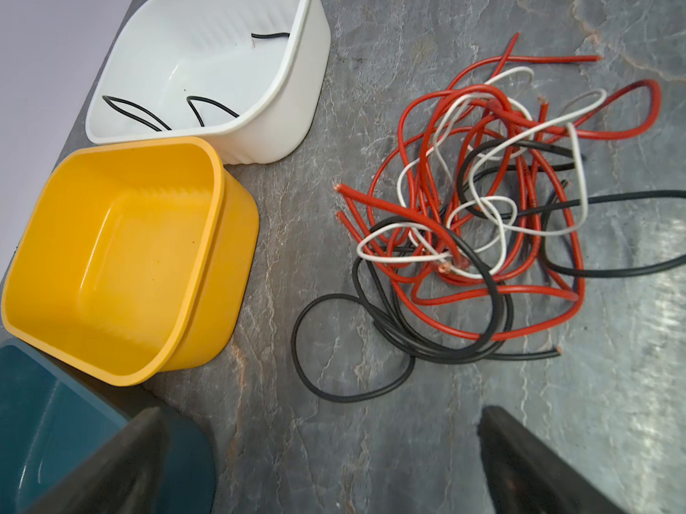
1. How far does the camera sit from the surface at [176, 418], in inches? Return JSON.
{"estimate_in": 8.5}
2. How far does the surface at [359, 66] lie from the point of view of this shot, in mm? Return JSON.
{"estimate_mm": 266}
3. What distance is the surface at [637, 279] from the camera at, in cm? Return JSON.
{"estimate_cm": 16.7}
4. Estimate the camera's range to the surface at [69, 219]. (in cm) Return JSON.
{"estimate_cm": 30.6}
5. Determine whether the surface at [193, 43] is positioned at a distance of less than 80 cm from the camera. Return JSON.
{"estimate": true}
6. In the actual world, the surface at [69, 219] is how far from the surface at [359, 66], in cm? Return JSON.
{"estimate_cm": 32.4}
